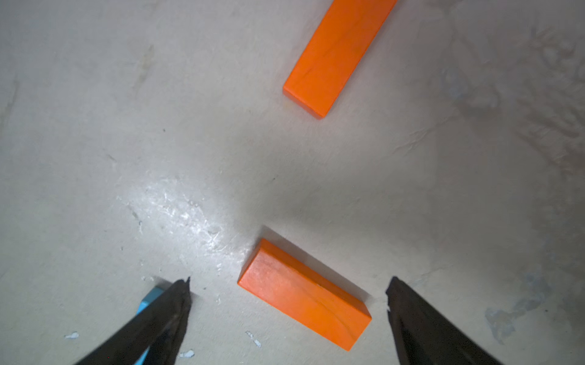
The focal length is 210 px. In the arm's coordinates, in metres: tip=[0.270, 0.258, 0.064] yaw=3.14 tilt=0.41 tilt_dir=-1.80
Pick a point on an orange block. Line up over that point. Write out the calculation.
Orange block: pixel (277, 278)
Spot straight below the gripper: (284, 262)
Offset right in the image ≈ -0.005 m
Offset up in the image ≈ -0.009 m
Image right, in the arm's axes = (cos(yaw), sin(yaw)) = (cos(3.14), sin(3.14)) = (-1.000, 0.002)
Image up, in the arm's axes = (-sin(yaw), cos(yaw)) = (-0.002, -1.000)
Move = offset right · image right + offset up · image up = -0.005 · (-1.000, 0.002) + (-0.009) · (-0.002, -1.000) = (0.005, 0.009) m
Goal = tip + move = (0.270, 0.258) + (0.005, 0.009) = (0.275, 0.267) m
Length of the move = √(0.005² + 0.009²) = 0.010 m
Lined up to begin with (within 0.02 m)? 0.010 < 0.02, so yes
